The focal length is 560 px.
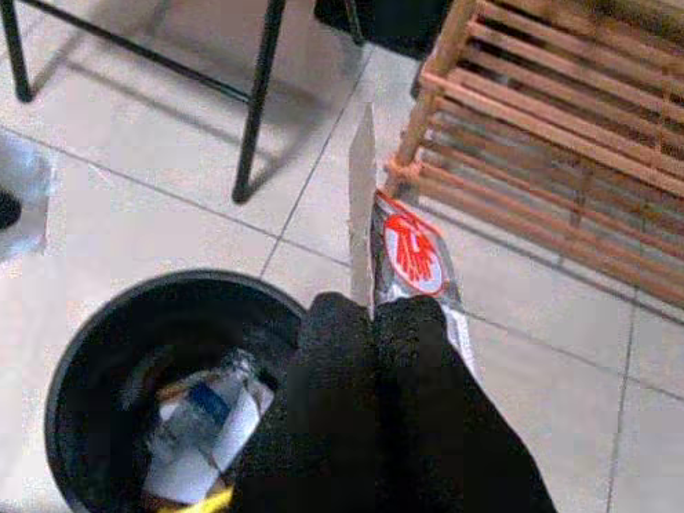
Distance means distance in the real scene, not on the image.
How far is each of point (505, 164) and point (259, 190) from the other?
405 mm

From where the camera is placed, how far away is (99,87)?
92.3cm

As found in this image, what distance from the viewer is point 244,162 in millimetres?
794

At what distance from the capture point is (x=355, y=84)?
99.8cm

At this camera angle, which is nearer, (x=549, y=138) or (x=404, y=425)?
(x=404, y=425)

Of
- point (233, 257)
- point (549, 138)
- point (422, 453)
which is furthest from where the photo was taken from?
point (233, 257)

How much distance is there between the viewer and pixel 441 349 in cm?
7.8

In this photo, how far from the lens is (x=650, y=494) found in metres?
0.747

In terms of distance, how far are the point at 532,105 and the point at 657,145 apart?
0.512 ft

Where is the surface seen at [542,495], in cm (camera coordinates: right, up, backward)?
(2.3, -2.7, -6.3)

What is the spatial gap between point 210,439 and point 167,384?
0.107 meters

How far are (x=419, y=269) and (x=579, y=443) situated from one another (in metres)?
0.742

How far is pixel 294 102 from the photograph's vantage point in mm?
962

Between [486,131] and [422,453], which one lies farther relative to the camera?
[486,131]

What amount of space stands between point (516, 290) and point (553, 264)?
0.276 ft

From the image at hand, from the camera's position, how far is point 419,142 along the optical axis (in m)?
0.780

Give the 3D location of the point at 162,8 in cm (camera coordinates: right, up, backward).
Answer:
(-32.9, 45.0, -101.6)

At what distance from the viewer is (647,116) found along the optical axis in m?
0.706

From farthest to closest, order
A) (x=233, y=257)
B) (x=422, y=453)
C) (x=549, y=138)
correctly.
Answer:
(x=233, y=257) → (x=549, y=138) → (x=422, y=453)

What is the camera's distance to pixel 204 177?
874mm

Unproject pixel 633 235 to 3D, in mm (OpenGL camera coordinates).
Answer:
(432, 31, -833)

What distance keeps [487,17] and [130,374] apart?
2.070ft

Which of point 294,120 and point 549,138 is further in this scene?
point 294,120
